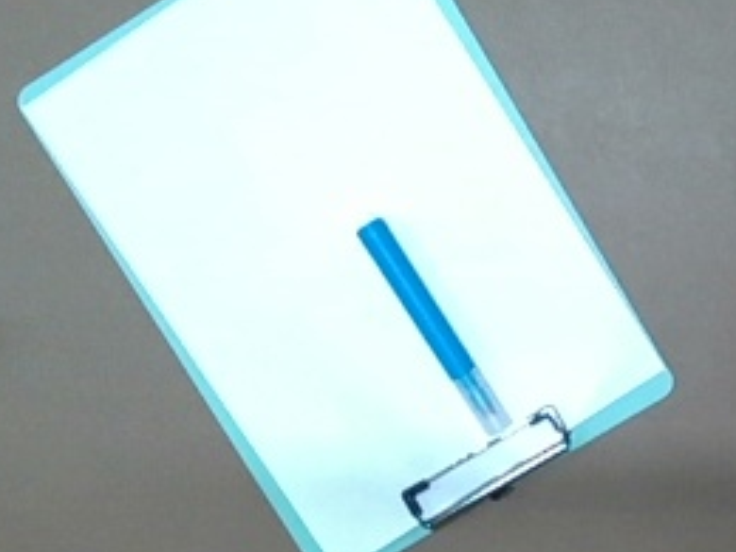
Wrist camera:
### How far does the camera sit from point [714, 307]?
56.3 centimetres

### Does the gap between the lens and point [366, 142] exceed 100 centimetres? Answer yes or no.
no

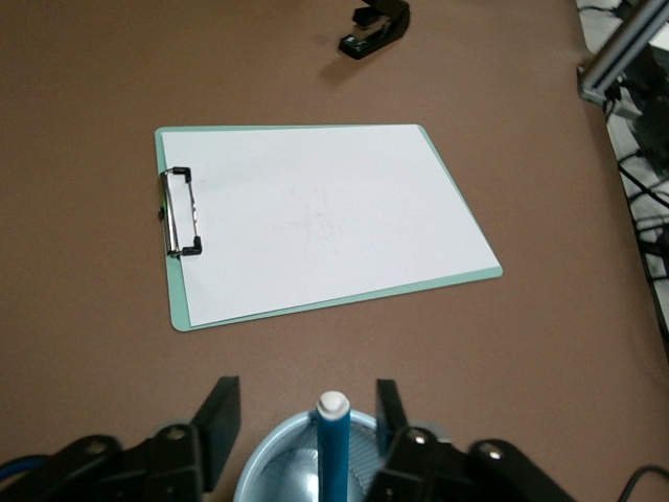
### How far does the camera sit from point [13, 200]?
32.6 centimetres

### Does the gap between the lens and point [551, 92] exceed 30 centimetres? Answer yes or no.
yes

